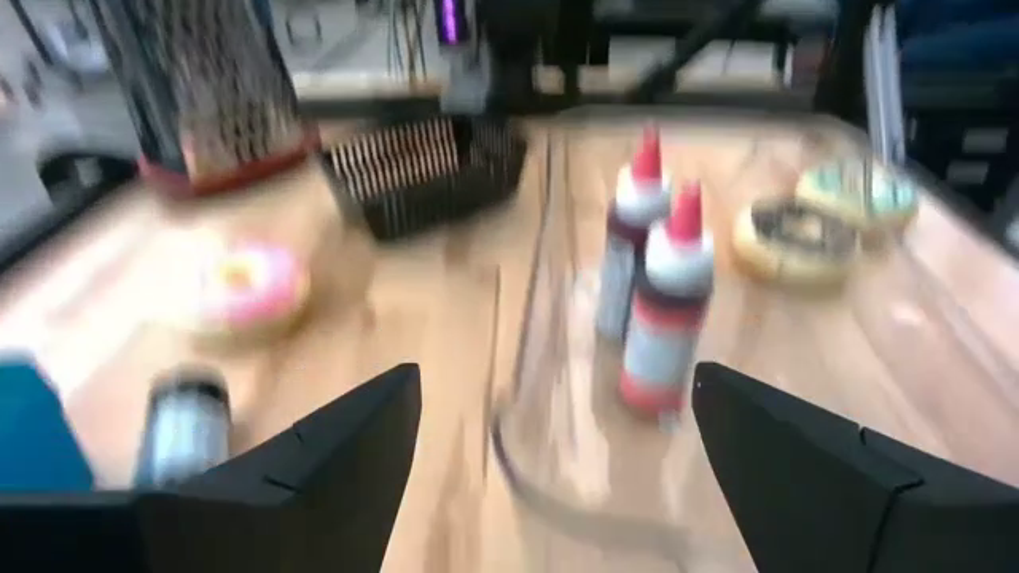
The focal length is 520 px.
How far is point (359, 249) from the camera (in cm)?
39.4
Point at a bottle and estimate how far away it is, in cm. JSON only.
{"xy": [642, 201], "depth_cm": 25.0}
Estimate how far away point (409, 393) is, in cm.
9.5
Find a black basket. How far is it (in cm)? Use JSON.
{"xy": [430, 159], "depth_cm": 47.5}
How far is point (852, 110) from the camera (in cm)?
55.4
